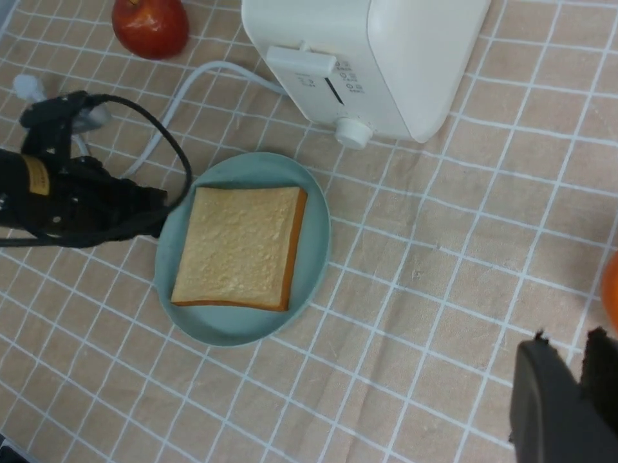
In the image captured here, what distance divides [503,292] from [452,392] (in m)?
0.085

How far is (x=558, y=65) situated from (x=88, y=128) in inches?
21.28

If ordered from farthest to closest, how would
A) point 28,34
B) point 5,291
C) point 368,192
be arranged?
point 28,34 > point 5,291 > point 368,192

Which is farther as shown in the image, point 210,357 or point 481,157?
point 210,357

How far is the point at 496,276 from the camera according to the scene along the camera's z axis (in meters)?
0.443

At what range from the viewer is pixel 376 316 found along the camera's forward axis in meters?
0.476

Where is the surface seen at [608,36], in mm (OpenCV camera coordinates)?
(245, -160, 473)

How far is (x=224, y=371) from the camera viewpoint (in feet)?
1.716

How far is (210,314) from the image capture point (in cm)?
55.1

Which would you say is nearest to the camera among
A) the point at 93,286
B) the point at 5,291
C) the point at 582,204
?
the point at 582,204

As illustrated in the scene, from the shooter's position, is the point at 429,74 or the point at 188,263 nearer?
the point at 429,74

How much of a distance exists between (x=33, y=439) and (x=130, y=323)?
14.9 cm

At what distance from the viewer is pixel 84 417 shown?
0.576m

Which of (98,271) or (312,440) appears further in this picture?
(98,271)

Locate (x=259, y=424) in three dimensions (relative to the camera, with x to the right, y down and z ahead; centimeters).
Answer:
(-4.1, 16.1, 48.9)

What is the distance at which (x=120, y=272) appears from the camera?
24.65 inches

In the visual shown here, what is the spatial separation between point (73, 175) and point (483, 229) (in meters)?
0.331

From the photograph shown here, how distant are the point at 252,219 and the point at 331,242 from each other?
0.074m

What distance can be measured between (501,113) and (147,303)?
38.3 cm

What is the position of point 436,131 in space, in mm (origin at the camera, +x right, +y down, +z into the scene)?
(107, -84, 487)

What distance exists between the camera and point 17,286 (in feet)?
2.276

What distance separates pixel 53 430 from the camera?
1.928 ft

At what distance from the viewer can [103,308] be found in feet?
2.033
